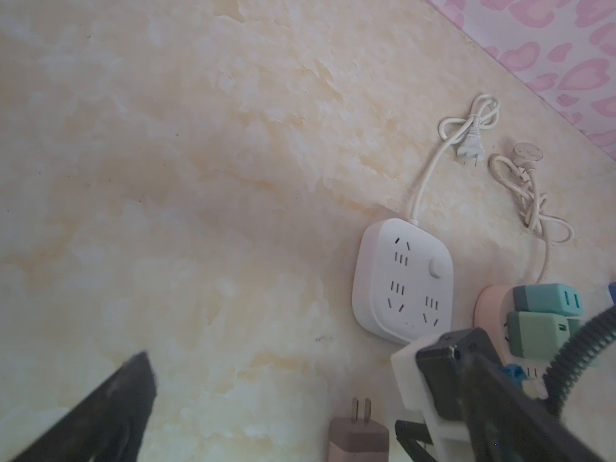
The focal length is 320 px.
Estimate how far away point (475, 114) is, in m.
0.44
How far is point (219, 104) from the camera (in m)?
0.28
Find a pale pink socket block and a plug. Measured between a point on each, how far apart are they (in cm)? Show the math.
Pale pink socket block: pixel (492, 306), depth ≈ 34.4 cm
Plug: pixel (356, 445), depth ≈ 22.8 cm
Gap in the image plane ≈ 17.5 cm
Depth gap = 34.4 - 22.8 = 11.6 cm
Straight-line distance = √(gap in the image plane² + depth gap²) = √(17.5² + 11.6²) = 21.0 cm
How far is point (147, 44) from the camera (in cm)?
26.1
